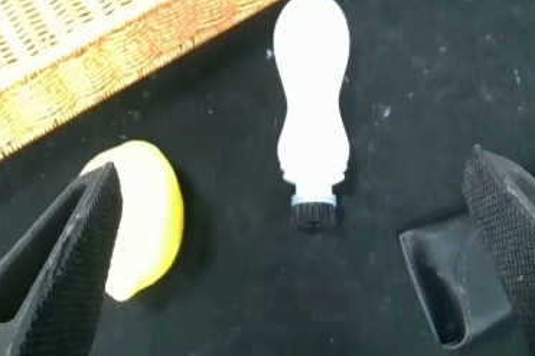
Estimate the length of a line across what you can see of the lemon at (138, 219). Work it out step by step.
True size ≈ 8.0 cm
Opposite edges: (123, 145), (152, 283)
Size in pixels = √((152 − 123)² + (283 − 145)²) = 141 px
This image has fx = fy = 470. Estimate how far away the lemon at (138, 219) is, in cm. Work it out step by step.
Distance from the camera = focal length × true size ÷ size in pixels = 470 × 8.0 ÷ 141 = 26.7 cm
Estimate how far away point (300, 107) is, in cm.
28.9
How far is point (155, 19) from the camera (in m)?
0.281
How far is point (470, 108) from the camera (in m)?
0.324
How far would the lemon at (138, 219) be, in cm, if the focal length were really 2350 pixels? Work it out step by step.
Distance from the camera = focal length × true size ÷ size in pixels = 2350 × 8.0 ÷ 141 = 133.3 cm
